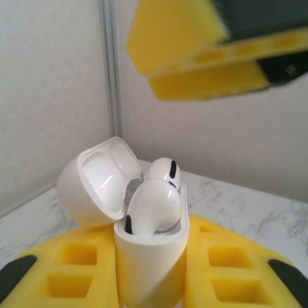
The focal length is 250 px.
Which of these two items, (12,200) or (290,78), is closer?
(290,78)

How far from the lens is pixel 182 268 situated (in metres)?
0.067

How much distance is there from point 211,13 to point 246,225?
1.759ft

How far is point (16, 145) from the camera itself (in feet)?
1.918

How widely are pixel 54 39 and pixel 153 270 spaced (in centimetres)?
67.8

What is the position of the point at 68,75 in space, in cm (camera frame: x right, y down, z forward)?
(-23.2, -21.6, 67.5)

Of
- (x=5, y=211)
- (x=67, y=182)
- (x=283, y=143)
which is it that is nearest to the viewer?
(x=67, y=182)

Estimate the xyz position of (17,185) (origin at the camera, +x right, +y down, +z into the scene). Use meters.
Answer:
(-0.339, 0.077, 0.613)

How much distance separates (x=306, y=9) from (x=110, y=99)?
812mm

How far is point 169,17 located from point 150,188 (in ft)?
0.169

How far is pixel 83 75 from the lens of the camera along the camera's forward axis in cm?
72.3

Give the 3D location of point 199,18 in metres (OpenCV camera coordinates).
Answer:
(0.013, -0.037, 0.069)

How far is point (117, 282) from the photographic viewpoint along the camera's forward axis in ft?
0.230

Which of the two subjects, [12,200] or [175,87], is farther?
[12,200]

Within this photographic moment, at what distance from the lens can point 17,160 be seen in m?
0.597

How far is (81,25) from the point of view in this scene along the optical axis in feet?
2.210

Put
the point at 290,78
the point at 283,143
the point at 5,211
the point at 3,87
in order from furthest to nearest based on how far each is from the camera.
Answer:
the point at 283,143
the point at 5,211
the point at 3,87
the point at 290,78

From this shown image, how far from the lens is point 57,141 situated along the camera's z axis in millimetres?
690

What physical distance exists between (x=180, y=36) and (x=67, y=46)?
666 millimetres

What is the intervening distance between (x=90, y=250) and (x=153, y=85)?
0.315 ft

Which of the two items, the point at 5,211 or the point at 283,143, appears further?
the point at 283,143

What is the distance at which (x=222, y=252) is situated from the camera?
6.9cm

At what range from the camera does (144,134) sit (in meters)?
0.858
